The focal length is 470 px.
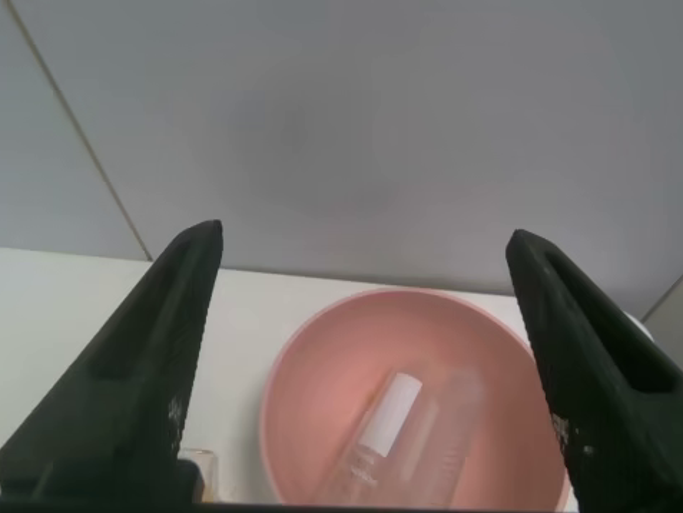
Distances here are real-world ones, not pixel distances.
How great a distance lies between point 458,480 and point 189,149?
0.834 feet

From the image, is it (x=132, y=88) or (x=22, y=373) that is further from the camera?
(x=22, y=373)

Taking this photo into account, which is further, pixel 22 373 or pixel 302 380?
pixel 22 373

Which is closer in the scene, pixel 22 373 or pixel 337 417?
pixel 337 417

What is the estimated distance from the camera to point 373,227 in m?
0.322

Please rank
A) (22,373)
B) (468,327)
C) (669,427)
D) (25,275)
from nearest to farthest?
(669,427) → (468,327) → (22,373) → (25,275)

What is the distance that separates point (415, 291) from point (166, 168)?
0.178 m

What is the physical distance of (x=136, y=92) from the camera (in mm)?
257

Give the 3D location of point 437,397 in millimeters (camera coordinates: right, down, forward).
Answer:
(58, 86, 285)

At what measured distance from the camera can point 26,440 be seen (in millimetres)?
63

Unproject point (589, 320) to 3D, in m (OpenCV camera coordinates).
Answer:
(0.048, 0.012, 0.091)

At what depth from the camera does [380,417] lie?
0.281m

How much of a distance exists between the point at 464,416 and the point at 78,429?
0.825 feet

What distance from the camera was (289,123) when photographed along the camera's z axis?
0.263 meters

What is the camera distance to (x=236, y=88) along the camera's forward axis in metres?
0.249

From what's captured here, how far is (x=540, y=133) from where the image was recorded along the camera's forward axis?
0.251m

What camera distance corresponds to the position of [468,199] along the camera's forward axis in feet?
0.963

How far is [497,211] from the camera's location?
299 mm

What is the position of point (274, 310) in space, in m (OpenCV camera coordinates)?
(-0.051, 0.041, 0.352)

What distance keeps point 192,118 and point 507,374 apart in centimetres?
23.1

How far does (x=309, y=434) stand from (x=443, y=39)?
0.704ft

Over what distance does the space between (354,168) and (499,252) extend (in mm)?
123

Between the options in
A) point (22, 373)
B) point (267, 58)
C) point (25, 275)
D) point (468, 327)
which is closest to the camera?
point (267, 58)
